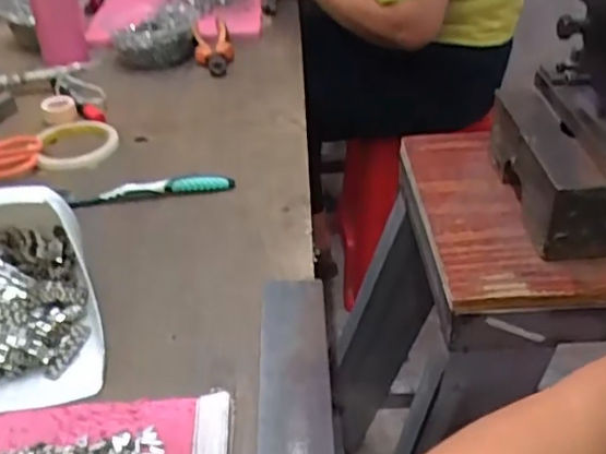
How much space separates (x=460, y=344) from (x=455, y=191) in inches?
7.36

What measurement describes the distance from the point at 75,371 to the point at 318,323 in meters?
0.18

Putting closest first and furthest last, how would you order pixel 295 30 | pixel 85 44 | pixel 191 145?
pixel 191 145, pixel 85 44, pixel 295 30

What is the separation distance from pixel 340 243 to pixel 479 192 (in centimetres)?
89.6

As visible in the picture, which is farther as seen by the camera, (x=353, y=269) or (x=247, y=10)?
(x=353, y=269)

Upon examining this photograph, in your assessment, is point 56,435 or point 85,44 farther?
point 85,44

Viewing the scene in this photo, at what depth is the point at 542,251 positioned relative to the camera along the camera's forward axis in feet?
2.06

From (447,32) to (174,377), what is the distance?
35.40 inches

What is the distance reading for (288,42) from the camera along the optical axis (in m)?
1.08

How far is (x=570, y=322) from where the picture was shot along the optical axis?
2.000 ft

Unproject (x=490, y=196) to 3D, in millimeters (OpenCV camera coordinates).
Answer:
(200, -32, 723)

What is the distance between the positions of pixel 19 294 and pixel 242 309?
169 millimetres

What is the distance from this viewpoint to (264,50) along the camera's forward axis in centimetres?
104.1

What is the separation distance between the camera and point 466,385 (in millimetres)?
650

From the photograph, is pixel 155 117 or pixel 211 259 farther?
pixel 155 117

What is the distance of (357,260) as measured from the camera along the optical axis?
5.011 feet

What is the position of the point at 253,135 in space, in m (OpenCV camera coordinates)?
(-0.057, -0.106, 0.790)

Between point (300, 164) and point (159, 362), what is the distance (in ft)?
0.99

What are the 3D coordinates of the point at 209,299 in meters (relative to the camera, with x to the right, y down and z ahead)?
(-0.076, 0.059, 0.550)

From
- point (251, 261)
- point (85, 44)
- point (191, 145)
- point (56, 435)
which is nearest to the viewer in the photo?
point (56, 435)

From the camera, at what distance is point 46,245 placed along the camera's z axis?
0.55m

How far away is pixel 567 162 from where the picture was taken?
2.005ft

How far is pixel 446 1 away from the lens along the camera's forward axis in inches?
44.64
